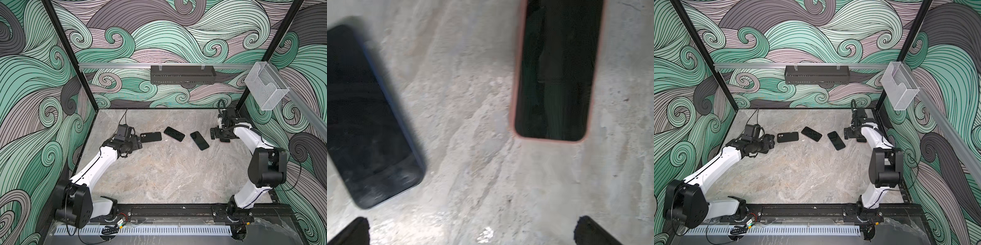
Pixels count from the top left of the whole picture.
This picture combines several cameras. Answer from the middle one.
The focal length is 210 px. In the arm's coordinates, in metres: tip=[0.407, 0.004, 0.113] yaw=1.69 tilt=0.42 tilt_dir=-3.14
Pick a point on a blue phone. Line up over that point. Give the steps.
Blue phone: pixel (353, 117)
Where the gripper would land: (462, 159)
Gap right in the image ≈ -0.096 m
Gap up in the image ≈ 0.040 m
Image right, in the arm's axes = (cos(yaw), sin(yaw)) = (cos(1.69), sin(1.69)) = (-0.119, 0.993)
Image up, in the arm's axes = (-sin(yaw), cos(yaw)) = (-0.993, -0.119)
Move = gap right × image right + gap up × image up = -0.096 × (-0.119, 0.993) + 0.040 × (-0.993, -0.119) = (-0.028, -0.100) m
Goal = tip + move = (0.407, 0.004) + (-0.028, -0.100) = (0.379, -0.096) m
Length of the move = √((-0.028)² + (-0.100)²) = 0.104 m
Already lined up (within 0.02 m)? 0.104 ≥ 0.02, so no
